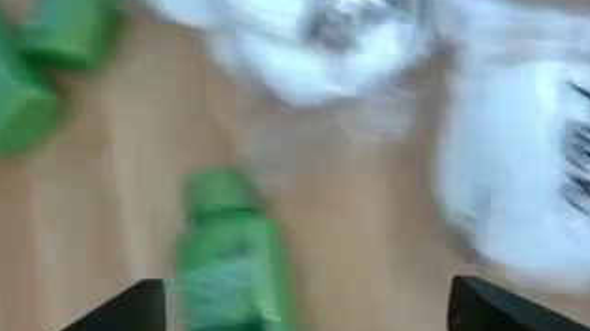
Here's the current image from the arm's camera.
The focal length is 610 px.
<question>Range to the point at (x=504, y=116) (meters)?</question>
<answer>It's roughly 0.170 meters from the lens.</answer>
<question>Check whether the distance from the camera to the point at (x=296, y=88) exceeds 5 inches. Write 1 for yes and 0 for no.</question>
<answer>1</answer>
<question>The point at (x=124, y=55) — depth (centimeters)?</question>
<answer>I'd say 25.5 centimeters.</answer>
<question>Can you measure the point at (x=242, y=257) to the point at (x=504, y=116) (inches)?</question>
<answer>Best guess: 3.3 inches.</answer>
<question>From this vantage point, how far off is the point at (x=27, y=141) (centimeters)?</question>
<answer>About 25.2 centimeters from the camera.</answer>
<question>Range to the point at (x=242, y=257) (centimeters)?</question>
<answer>It's 18.3 centimeters away.</answer>
